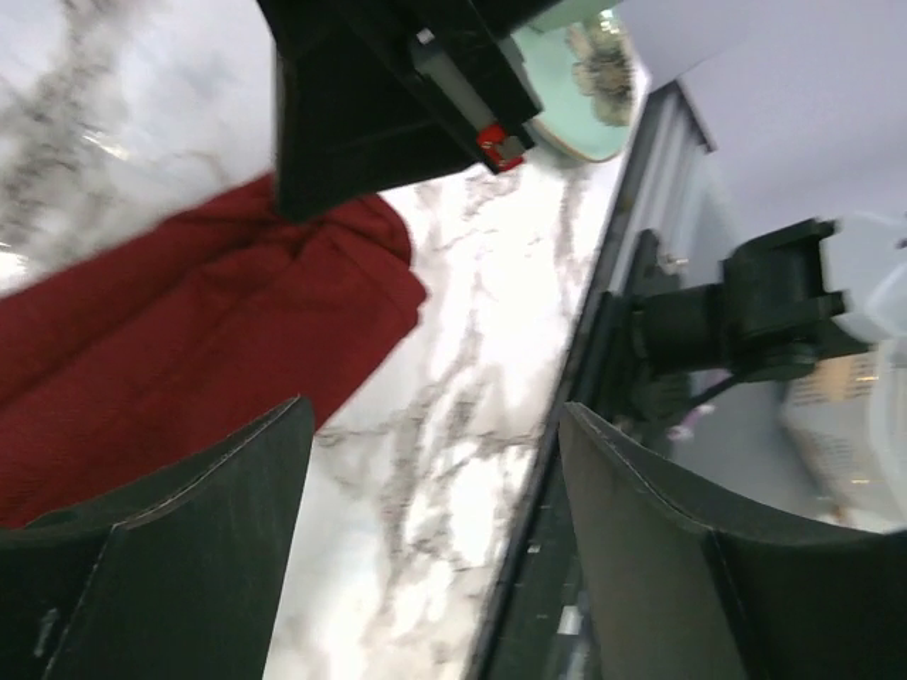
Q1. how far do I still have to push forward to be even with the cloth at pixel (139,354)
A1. ~27 millimeters.

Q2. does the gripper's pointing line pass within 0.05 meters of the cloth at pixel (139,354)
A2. No.

